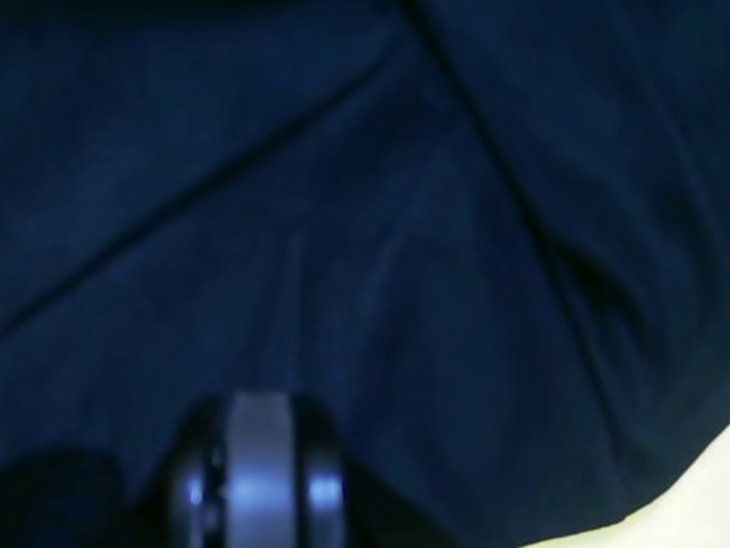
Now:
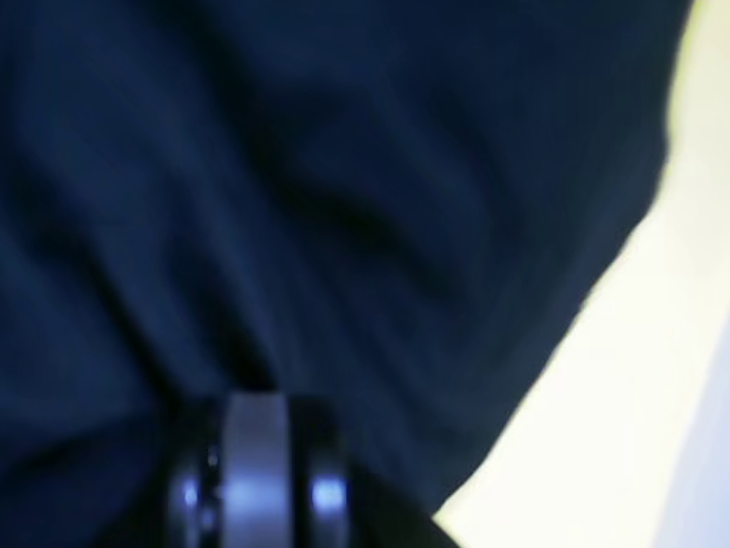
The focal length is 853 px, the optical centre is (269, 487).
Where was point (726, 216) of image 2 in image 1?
out of view
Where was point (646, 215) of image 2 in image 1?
out of view
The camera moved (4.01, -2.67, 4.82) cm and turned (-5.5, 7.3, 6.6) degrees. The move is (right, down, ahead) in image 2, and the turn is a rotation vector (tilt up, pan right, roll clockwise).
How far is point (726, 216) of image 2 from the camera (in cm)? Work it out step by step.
In image 1: out of view, so can't triangulate
Depth by eye ~ 37.6 cm
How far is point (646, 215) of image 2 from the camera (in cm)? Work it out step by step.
In image 1: out of view, so can't triangulate
Depth by eye ~ 30.8 cm
